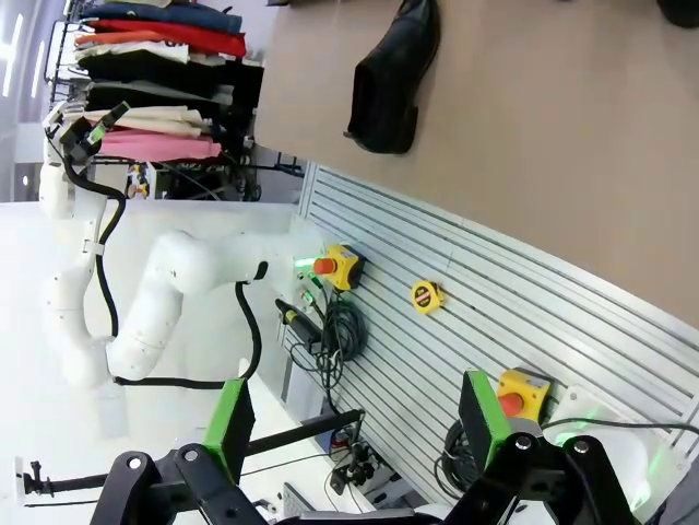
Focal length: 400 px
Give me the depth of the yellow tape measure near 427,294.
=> 718 millimetres
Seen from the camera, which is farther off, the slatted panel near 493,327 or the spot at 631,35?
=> The slatted panel near 493,327
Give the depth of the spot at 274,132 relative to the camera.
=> 897 millimetres
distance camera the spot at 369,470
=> 864 millimetres
